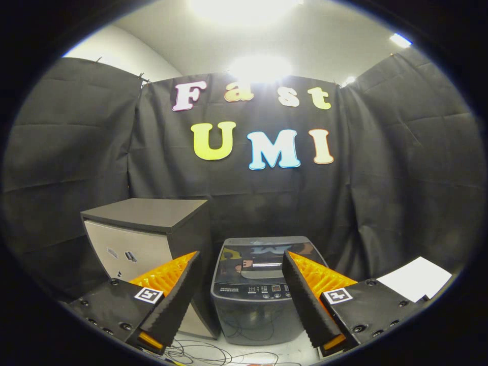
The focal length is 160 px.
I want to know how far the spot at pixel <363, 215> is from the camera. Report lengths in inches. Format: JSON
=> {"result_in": 32.7}
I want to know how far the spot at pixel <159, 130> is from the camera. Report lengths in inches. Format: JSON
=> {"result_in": 39.1}
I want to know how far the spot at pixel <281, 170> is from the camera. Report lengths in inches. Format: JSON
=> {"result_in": 41.8}
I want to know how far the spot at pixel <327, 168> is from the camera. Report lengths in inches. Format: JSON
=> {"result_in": 41.3}
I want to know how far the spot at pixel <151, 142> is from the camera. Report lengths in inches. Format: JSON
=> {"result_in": 38.2}
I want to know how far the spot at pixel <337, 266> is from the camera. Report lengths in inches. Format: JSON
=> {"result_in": 38.7}
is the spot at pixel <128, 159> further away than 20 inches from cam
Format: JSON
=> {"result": true}
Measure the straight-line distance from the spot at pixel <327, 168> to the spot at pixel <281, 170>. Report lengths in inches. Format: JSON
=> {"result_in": 13.5}
